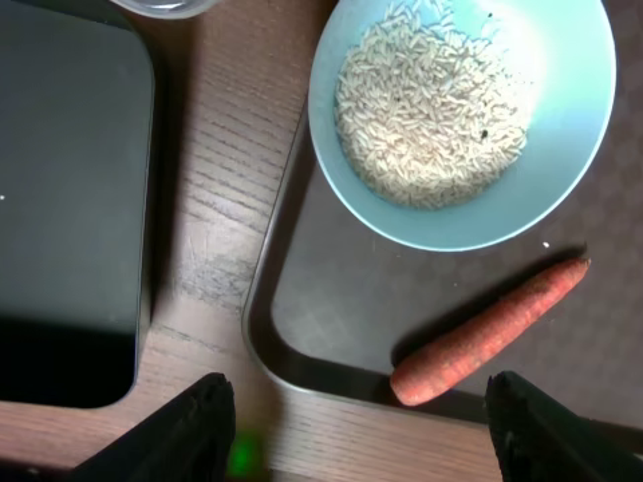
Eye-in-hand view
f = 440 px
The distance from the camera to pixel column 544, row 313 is 25.5 cm.
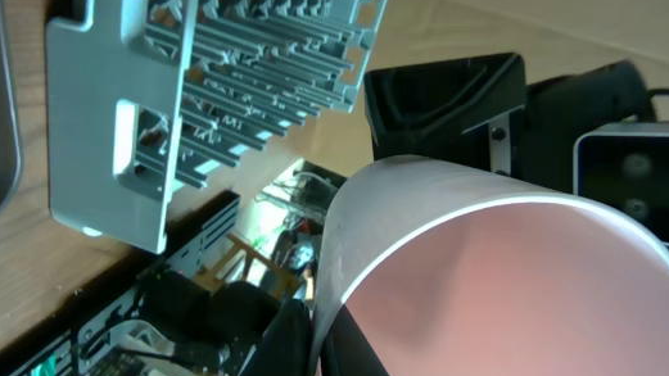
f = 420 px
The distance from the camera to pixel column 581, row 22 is 69.7 cm.
